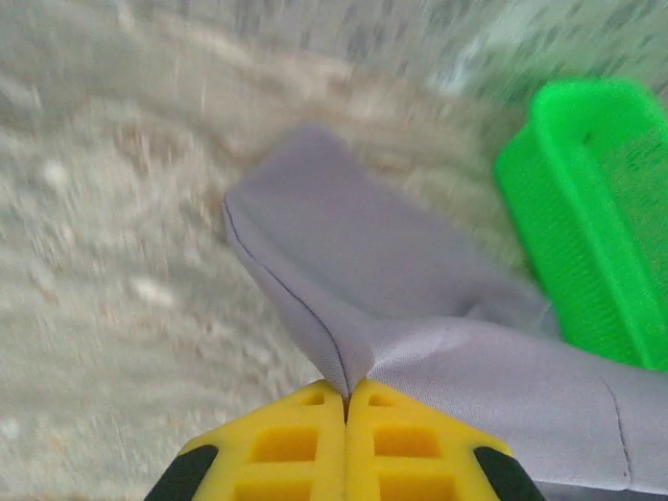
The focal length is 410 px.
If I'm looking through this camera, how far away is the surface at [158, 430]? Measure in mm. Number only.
278
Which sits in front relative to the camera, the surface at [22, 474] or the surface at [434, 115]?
surface at [22, 474]
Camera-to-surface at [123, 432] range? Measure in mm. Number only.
270
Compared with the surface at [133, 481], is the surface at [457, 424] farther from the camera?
No.
